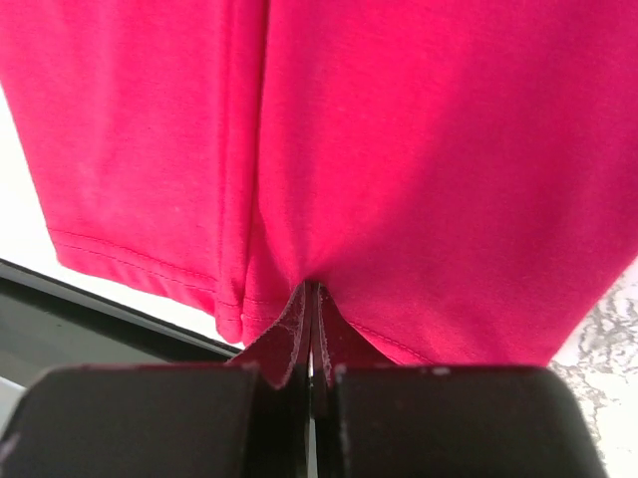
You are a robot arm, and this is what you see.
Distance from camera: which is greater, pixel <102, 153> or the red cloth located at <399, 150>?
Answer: pixel <102, 153>
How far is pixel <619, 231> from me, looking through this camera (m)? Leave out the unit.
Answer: 0.101
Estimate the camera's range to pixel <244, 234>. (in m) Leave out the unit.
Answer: 0.135
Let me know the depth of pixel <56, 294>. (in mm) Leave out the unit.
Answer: 235
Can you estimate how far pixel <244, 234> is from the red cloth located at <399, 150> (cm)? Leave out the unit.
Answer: 5.9
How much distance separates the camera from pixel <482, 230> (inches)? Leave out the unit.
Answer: 4.5
